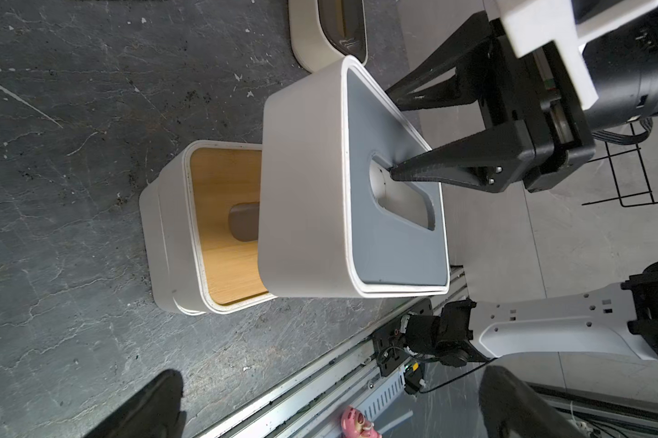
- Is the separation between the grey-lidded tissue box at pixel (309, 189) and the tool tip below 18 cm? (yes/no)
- Yes
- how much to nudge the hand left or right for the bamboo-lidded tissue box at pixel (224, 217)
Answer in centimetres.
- Left by 8.3 cm
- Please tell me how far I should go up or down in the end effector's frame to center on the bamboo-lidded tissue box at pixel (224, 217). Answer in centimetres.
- Down by 2.0 cm
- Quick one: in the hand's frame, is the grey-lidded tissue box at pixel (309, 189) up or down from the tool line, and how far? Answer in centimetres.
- Up by 3.5 cm
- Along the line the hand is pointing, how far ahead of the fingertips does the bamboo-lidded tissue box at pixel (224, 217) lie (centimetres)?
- 14.8 cm
